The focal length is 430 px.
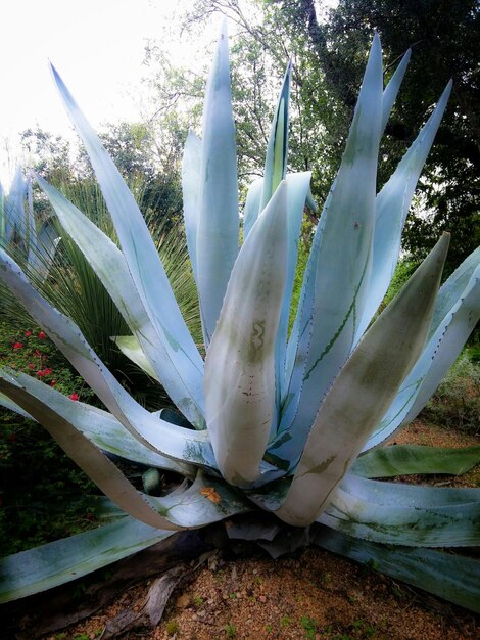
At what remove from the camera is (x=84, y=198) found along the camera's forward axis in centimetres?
248

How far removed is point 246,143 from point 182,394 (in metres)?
11.0

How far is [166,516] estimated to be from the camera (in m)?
0.78

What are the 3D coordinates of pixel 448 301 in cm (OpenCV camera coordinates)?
(50, -5, 104)

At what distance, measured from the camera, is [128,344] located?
5.40 feet

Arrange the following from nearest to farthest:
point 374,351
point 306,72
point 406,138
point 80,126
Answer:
point 374,351 → point 80,126 → point 406,138 → point 306,72

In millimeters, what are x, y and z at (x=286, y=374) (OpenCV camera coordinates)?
(115, 135, 1074)

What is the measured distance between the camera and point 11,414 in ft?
4.40

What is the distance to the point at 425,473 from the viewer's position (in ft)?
4.45

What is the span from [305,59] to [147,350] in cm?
908

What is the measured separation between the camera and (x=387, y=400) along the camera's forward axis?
0.61 m

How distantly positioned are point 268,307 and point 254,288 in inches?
1.3

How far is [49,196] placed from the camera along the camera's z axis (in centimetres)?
108

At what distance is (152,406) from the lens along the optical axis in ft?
6.96

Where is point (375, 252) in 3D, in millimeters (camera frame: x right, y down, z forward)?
(323, -162, 1034)

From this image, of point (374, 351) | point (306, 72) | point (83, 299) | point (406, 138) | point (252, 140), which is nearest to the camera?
point (374, 351)

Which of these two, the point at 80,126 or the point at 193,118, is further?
the point at 193,118

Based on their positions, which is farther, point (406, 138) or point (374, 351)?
point (406, 138)

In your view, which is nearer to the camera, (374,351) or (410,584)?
(374,351)

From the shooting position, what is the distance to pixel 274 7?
7797mm

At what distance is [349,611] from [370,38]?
652 cm

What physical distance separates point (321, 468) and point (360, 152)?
54 cm

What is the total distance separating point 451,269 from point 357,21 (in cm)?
353
